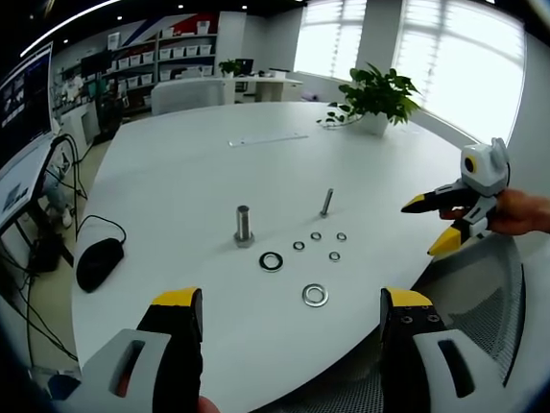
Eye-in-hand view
Q: camera to the surface at 401,69 distance pls
Write numbers in words.
A: One hundred ninety-one centimetres.
Q: What's the camera's distance to the surface at 319,193? Write numbers in words.
A: Forty-four centimetres.
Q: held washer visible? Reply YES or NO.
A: NO.
Q: The white table @ 190,165: more than 20 centimetres from the lens or not? Reply YES or NO. If something is missing from the image, reply not visible.
A: YES.
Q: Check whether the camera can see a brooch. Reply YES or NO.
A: NO.
Q: Point to the small upright bolt. If something is missing from the image, reply not visible.
A: 327,202
